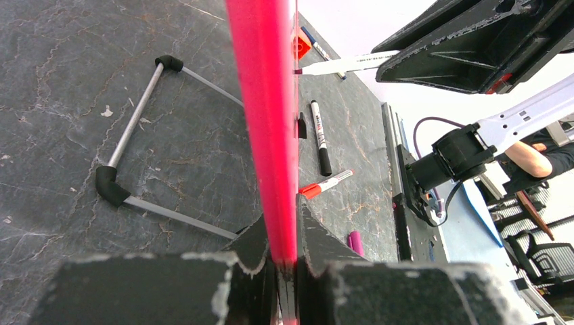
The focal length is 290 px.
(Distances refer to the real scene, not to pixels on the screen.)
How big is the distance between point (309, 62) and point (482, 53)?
0.372 meters

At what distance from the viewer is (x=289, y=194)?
6.4 cm

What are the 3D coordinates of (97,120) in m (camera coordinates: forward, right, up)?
(0.195, -0.130, 0.029)

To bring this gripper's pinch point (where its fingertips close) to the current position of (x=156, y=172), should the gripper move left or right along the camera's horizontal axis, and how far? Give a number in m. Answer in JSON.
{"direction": "left", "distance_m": 0.093}

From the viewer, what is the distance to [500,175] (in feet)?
4.625

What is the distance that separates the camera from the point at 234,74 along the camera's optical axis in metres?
0.344

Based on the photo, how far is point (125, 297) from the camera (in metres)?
0.032

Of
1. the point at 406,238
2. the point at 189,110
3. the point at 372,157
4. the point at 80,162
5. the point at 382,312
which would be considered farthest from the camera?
the point at 372,157

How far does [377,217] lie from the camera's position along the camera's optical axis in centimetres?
41.2

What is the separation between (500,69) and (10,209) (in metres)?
0.300

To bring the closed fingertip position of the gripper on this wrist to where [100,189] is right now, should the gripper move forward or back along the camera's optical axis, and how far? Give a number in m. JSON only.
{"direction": "forward", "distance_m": 0.023}

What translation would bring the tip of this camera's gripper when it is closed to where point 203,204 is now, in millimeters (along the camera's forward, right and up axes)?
(70, -64, -13)

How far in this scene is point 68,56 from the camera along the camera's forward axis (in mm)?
205

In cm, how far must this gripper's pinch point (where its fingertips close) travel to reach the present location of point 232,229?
9.5

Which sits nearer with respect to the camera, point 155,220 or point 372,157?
point 155,220

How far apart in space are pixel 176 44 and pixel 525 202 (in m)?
3.719

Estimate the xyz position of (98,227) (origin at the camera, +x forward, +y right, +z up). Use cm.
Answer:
(16.3, -10.9, -3.6)

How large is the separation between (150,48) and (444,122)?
2.638ft

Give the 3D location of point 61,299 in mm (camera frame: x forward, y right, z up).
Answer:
(32, -25, -15)

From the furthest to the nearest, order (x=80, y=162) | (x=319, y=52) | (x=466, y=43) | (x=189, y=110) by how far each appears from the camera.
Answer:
(x=319, y=52) → (x=189, y=110) → (x=466, y=43) → (x=80, y=162)

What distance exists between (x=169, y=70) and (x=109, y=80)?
62 mm

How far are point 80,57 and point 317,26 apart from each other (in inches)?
24.09

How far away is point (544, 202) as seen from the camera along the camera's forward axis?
9.865 feet

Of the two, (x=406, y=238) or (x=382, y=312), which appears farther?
(x=406, y=238)

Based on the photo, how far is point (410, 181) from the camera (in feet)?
1.823

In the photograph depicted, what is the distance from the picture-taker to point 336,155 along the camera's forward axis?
16.52 inches
